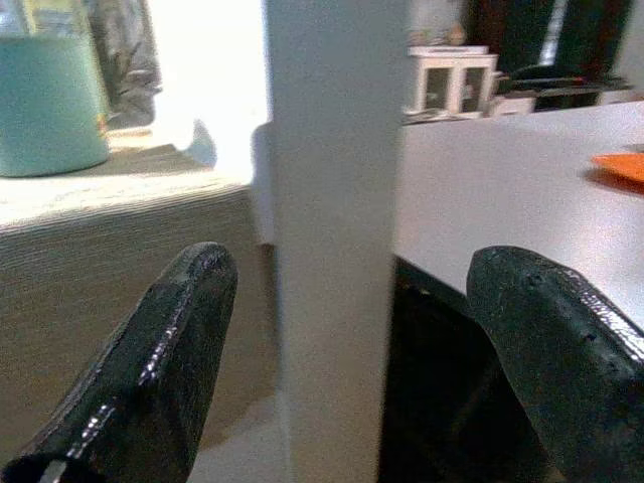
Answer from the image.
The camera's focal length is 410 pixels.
The depth of the white post @ 332,243 is 10.8 in.
Taking depth into account, point 97,216 and point 280,214 are 3.8 in apart.
Measured point to point, the white post @ 332,243 and point 363,431 are 8.5 in apart.
The camera sees point 363,431 at a depth of 15.2 in.
